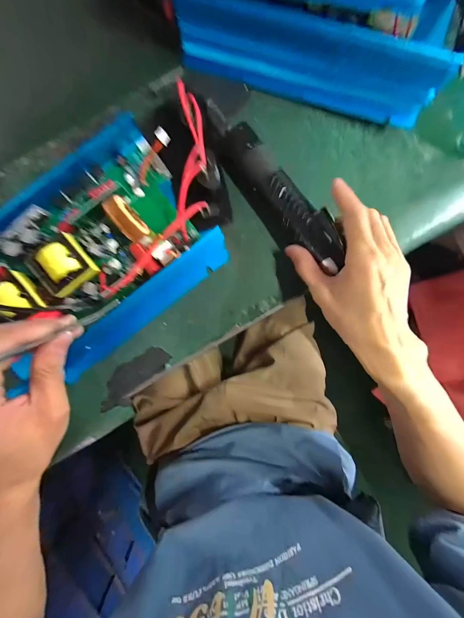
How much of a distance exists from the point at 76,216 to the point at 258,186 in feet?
0.59

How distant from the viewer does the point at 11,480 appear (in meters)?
0.18

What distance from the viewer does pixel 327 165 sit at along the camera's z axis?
272 millimetres

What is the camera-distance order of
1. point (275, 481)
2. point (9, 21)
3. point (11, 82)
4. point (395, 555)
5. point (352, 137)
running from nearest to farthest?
point (395, 555), point (352, 137), point (275, 481), point (9, 21), point (11, 82)

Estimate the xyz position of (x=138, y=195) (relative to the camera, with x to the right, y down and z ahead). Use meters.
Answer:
(-0.098, -0.118, 0.255)

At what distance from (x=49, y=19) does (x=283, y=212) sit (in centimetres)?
100.6

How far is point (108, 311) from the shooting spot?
22.6cm

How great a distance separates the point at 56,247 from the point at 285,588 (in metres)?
0.37

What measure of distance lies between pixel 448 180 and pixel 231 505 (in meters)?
0.46

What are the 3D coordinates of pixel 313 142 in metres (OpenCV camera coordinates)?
(0.090, -0.185, 0.272)

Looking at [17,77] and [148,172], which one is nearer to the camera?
[148,172]

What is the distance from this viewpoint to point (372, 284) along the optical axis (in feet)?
0.66

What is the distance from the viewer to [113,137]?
0.24m

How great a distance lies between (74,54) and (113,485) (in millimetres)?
1348

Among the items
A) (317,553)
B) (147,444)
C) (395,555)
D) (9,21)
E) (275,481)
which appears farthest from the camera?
(9,21)

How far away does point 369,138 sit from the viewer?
27.6cm

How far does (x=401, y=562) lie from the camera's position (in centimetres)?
20.6

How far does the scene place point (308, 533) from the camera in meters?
0.25

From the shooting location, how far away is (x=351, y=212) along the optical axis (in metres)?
0.21

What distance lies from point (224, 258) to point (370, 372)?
18.2 centimetres

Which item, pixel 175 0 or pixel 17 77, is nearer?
pixel 175 0

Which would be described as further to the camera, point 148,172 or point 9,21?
point 9,21

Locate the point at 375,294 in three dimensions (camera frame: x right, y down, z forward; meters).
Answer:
(0.118, -0.012, 0.202)
